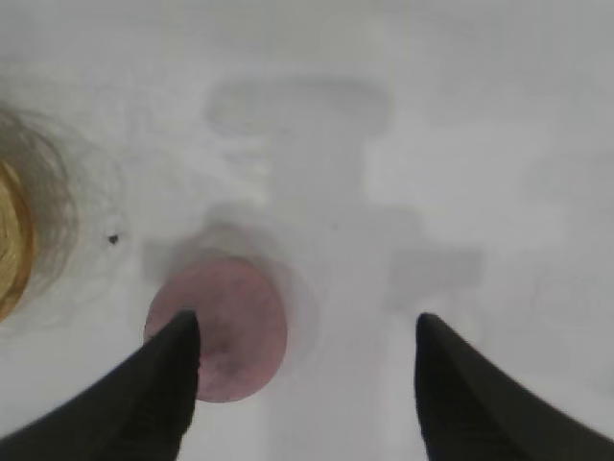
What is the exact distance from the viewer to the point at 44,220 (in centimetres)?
23.2

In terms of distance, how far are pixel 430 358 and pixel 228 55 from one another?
167 millimetres

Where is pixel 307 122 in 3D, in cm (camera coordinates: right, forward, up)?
(-0.1, 22.6, 4.5)

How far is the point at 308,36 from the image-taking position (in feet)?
0.73

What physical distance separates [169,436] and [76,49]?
188 millimetres

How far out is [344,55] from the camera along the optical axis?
223 mm

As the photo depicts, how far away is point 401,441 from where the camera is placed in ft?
0.81

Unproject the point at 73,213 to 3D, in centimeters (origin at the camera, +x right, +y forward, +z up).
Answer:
(-11.0, 23.1, 0.3)

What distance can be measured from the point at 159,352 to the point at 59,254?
0.16m

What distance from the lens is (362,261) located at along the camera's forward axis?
0.23 metres

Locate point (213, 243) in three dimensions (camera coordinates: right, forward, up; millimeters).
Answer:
(-46, 233, -11)

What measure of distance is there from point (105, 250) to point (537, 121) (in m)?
0.21

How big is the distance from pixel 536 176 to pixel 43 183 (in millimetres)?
228

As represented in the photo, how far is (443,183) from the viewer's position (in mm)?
230

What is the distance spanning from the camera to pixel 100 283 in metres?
0.24

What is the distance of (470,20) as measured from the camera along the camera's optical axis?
22.1 cm

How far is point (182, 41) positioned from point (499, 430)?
0.20 metres

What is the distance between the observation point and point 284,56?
22.3 cm
